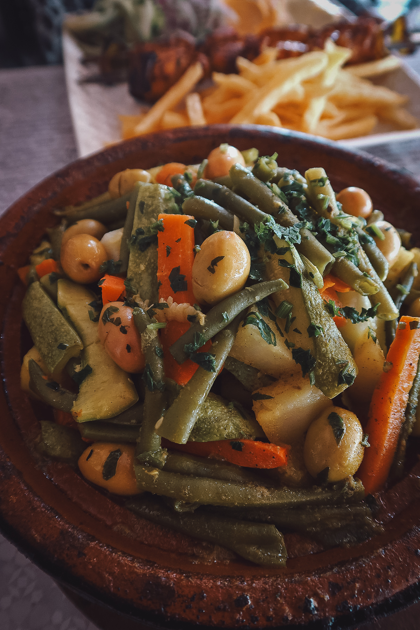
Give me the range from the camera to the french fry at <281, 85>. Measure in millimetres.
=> 327
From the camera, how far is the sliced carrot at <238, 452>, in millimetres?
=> 170
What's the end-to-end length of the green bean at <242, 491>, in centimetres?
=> 6.7
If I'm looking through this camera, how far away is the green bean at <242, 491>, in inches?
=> 6.4
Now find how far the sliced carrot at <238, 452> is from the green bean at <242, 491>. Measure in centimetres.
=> 1.2
